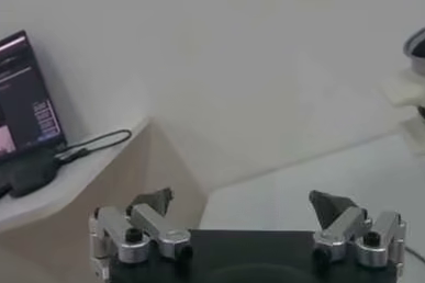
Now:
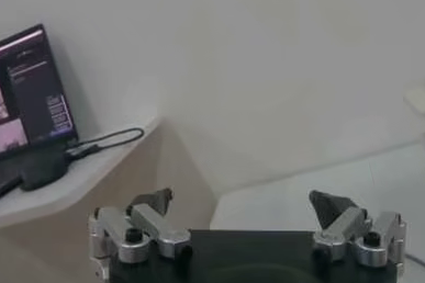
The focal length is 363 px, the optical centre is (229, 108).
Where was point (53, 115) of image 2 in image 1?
[40, 121]
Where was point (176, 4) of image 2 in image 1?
[158, 6]
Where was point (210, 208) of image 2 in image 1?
[201, 206]
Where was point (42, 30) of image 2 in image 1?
[24, 36]
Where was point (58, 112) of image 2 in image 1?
[45, 117]
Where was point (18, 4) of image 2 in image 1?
out of view
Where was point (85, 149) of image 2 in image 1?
[73, 153]
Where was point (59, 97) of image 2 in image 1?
[46, 102]
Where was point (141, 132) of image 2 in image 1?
[128, 133]
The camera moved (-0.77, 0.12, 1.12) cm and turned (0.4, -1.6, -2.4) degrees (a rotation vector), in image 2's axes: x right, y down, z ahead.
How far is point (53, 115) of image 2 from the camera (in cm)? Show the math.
In image 1: (40, 121)
Lens distortion: small
With the camera's turn undone = (40, 121) rotated by (-0.4, 1.6, 2.4) degrees = (52, 116)
Shift in x = 52 - 53 = -1 px, too small to triangulate
Estimated depth ≈ 74.0 cm
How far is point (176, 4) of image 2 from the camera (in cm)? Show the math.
In image 1: (158, 6)
Lens distortion: small
With the camera's turn undone = (158, 6) rotated by (-0.4, 1.6, 2.4) degrees = (173, 7)
Shift in x = 173 - 176 = -3 px, too small to triangulate
Estimated depth ≈ 68.4 cm
